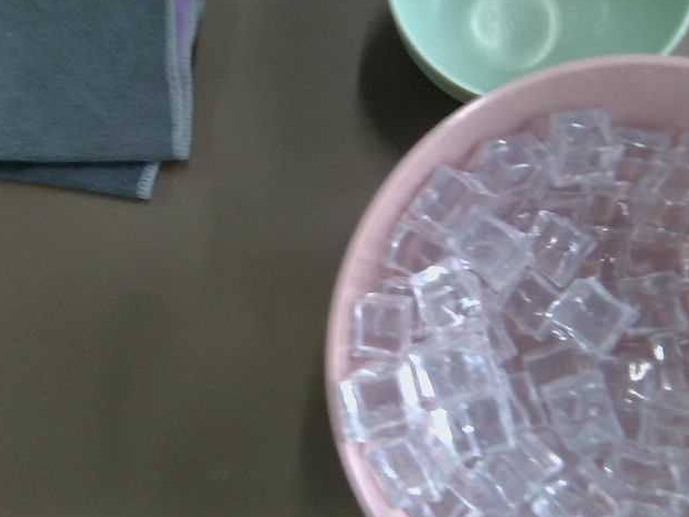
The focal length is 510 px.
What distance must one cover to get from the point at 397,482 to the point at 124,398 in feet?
0.544

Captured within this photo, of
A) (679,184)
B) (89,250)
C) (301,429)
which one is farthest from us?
(89,250)

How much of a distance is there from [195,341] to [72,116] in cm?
14.7

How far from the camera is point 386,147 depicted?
10.98 inches

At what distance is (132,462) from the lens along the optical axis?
0.889 feet

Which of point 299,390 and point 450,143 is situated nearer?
point 450,143

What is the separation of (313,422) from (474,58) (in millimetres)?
213

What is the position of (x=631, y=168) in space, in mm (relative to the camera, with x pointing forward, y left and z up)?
(216, -122, 39)

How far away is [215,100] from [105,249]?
0.342ft

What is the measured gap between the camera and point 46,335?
0.929ft

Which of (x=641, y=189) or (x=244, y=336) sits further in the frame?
(x=244, y=336)

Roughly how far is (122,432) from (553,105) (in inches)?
10.35

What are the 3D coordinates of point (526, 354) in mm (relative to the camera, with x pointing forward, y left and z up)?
(227, -81, -43)

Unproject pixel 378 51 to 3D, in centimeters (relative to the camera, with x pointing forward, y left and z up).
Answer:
(28.7, -1.9, 11.7)

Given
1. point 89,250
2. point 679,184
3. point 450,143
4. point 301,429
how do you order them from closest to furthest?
1. point 450,143
2. point 679,184
3. point 301,429
4. point 89,250

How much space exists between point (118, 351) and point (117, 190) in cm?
8.9

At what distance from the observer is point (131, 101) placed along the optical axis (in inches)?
11.39

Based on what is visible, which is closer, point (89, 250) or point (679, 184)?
point (679, 184)

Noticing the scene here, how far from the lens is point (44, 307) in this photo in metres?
0.285

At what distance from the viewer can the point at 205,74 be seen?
0.294m

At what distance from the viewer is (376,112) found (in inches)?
11.10

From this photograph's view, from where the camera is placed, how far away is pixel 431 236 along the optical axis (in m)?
0.205

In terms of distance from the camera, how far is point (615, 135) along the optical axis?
20.9cm
